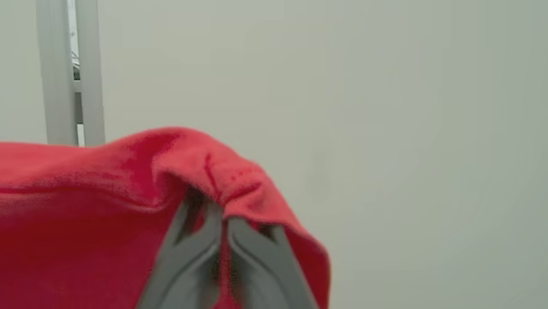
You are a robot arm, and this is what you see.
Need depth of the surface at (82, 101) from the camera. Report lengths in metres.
Looks like 0.577 metres.
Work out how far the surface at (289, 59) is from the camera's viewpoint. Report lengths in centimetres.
About 56.6 centimetres.
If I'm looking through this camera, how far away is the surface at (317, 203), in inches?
Maybe 23.3 inches.
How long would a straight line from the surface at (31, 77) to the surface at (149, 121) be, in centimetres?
They're about 17.7 centimetres apart.
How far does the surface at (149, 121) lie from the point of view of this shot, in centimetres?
Estimated at 57.7 centimetres.
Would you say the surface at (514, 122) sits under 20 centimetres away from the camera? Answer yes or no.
No
